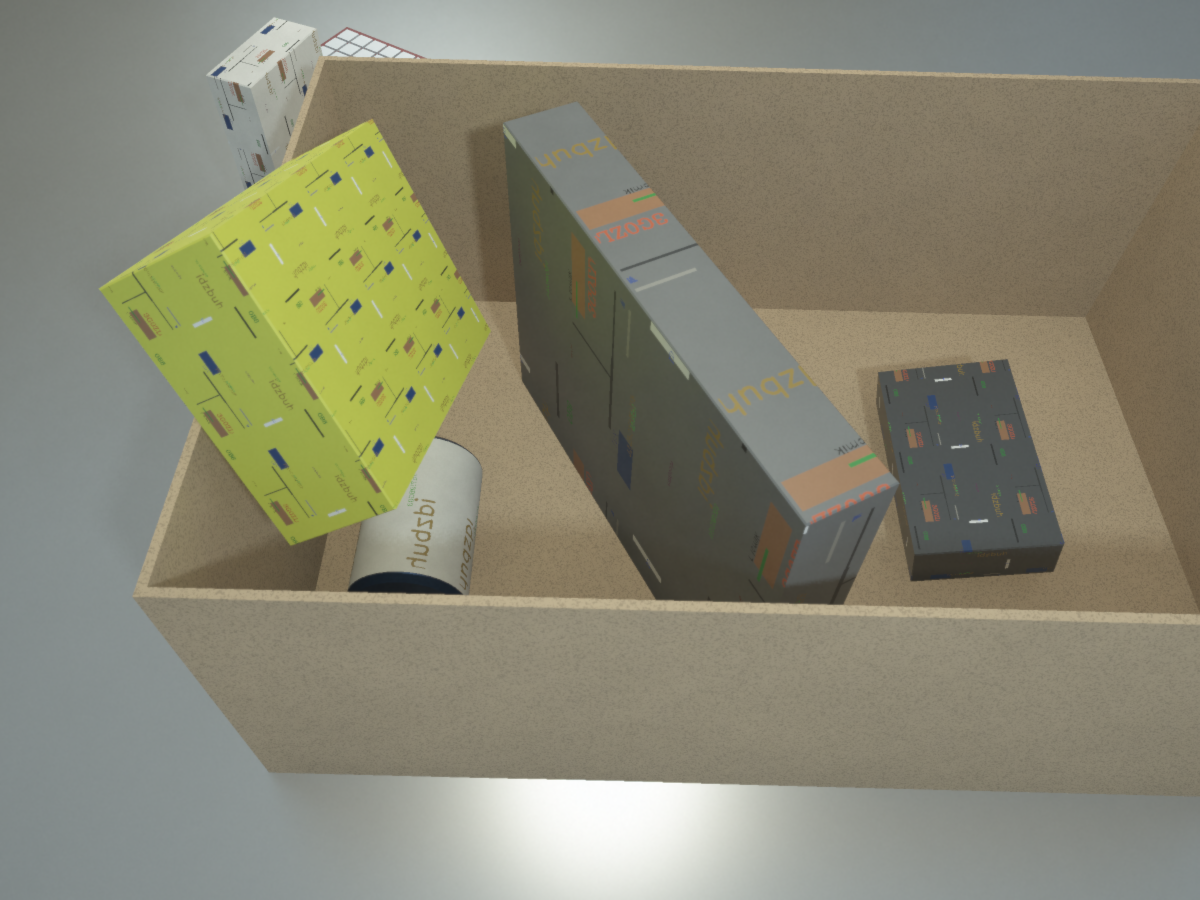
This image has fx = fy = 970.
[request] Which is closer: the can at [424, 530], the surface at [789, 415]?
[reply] surface at [789, 415]
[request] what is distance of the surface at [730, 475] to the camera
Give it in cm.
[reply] 45.9
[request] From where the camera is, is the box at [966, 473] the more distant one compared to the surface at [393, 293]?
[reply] Yes.
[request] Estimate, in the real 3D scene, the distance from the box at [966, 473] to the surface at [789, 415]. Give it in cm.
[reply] 27.3
